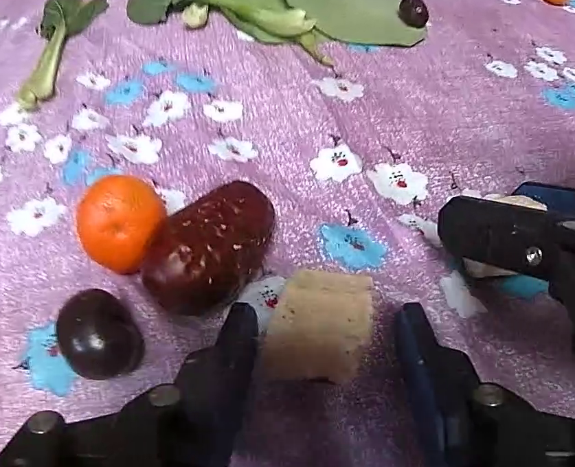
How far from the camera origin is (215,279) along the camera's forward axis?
0.400 feet

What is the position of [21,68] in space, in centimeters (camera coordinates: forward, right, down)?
(23.2, -18.6, -10.8)

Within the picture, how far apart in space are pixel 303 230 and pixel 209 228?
4.2 cm

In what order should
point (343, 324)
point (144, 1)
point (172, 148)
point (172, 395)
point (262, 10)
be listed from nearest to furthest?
point (172, 395) < point (343, 324) < point (172, 148) < point (262, 10) < point (144, 1)

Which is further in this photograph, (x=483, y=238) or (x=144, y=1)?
(x=144, y=1)

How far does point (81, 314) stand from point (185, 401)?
55mm

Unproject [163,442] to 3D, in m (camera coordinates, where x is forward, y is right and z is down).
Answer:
(0.071, -0.024, 0.040)

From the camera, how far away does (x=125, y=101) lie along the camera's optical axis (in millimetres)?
204

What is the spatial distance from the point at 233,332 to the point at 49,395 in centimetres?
7.4

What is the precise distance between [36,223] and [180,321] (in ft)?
0.27

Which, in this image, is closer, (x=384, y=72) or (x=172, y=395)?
(x=172, y=395)

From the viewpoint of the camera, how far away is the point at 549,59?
244mm

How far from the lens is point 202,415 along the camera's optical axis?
3.11 inches

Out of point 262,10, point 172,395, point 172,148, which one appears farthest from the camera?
point 262,10

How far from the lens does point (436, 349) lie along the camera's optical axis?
0.317 feet

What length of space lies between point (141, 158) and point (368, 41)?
15.4cm

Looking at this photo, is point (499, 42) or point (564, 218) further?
point (499, 42)

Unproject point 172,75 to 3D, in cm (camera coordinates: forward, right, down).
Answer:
(21.4, -6.5, -8.5)

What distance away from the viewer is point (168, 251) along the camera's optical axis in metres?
0.12

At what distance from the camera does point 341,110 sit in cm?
19.2

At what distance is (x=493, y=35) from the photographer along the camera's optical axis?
0.26m

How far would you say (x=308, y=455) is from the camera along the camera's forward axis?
110 mm

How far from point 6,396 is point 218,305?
88mm
